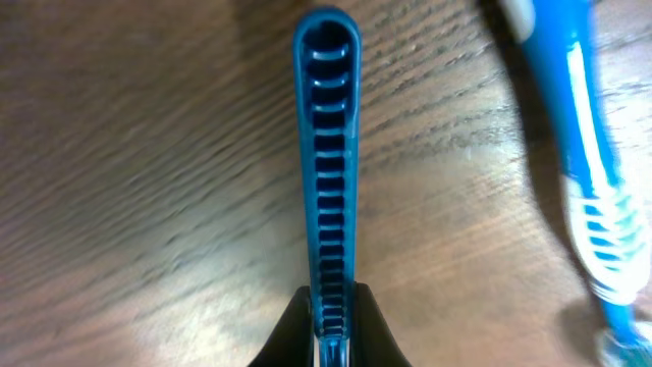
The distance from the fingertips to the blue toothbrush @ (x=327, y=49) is 2.7 in.
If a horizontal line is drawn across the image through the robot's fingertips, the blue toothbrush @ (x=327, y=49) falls above it.
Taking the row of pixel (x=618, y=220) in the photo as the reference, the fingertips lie below it.
